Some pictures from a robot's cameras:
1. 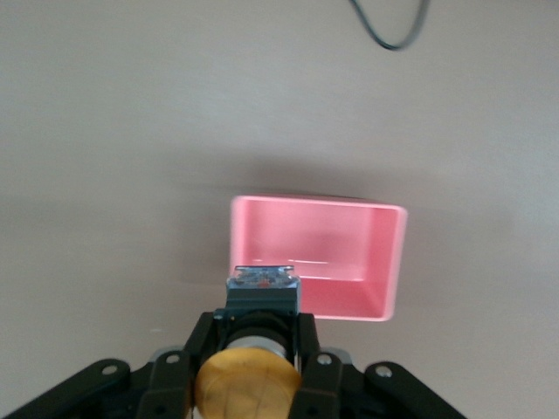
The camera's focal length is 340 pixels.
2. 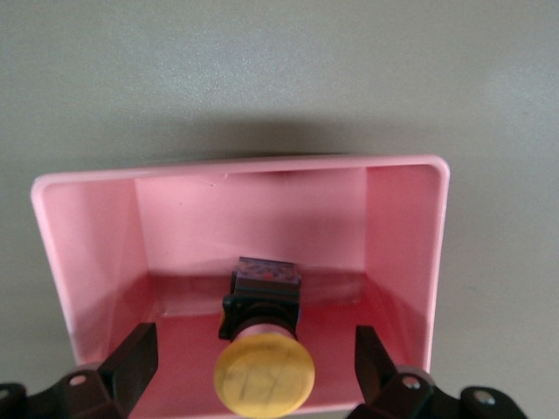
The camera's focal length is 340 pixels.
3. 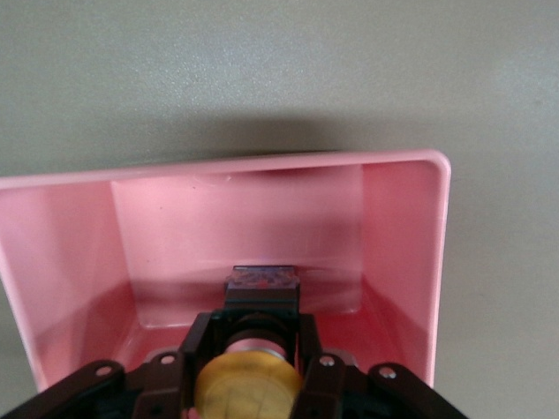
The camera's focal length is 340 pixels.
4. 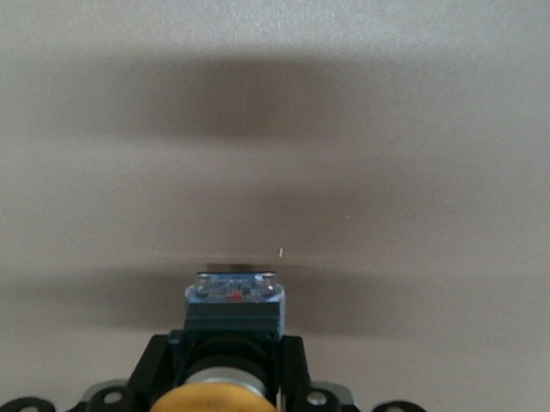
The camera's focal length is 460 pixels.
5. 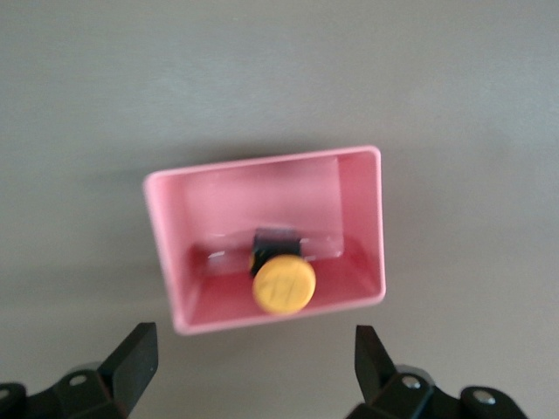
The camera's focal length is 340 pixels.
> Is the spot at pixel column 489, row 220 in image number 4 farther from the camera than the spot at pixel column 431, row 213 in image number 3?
Yes.
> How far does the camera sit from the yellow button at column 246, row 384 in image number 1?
Approximately 0.114 m.
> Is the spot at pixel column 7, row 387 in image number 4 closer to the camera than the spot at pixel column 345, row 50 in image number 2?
No.
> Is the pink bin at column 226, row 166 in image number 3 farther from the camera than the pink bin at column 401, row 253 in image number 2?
No.
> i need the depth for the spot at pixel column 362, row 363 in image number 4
Approximately 0.207 m.
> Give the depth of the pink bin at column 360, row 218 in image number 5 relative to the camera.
Approximately 0.254 m.
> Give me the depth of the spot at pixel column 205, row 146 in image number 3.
Approximately 0.169 m.
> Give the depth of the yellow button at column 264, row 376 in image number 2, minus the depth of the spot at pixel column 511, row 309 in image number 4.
-0.073 m.
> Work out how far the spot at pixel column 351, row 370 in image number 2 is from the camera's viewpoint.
Approximately 0.166 m.
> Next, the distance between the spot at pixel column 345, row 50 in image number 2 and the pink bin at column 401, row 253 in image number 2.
Approximately 0.106 m.
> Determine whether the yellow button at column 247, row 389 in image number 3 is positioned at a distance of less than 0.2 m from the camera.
Yes.
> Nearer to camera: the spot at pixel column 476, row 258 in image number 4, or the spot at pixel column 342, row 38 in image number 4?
The spot at pixel column 342, row 38 in image number 4.
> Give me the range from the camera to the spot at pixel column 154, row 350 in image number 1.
Approximately 0.389 m.
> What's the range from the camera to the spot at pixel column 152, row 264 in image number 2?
Approximately 0.194 m.
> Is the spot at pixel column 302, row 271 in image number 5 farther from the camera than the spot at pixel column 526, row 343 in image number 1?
No.
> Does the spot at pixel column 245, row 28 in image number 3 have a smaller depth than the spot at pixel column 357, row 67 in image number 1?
Yes.
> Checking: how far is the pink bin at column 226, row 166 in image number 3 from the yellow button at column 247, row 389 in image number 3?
Approximately 0.075 m.
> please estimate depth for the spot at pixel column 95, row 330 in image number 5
Approximately 0.291 m.
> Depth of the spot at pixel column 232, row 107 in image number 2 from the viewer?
Approximately 0.175 m.
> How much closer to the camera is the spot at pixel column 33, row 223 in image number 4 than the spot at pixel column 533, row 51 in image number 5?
0.093 m.
